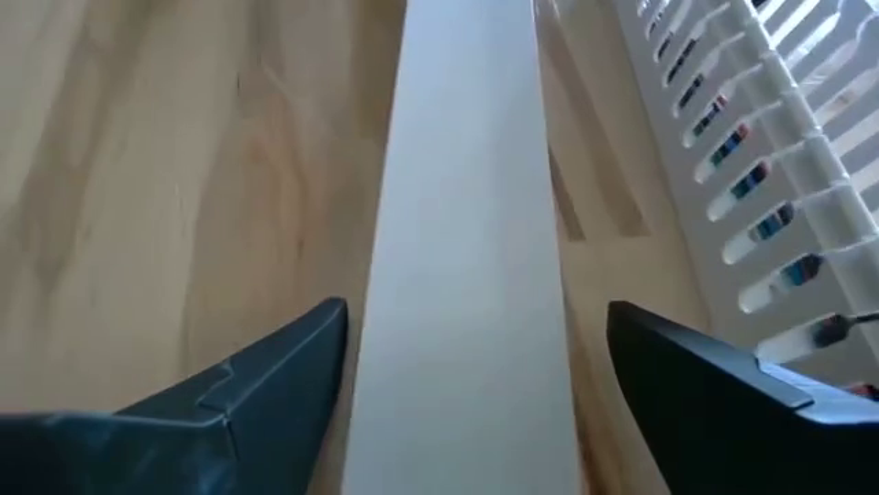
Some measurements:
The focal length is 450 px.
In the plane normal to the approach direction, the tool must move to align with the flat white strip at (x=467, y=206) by 0.3 centimetres left and 2.3 centimetres up.
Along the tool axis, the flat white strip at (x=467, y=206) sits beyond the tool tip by 2.6 centimetres.
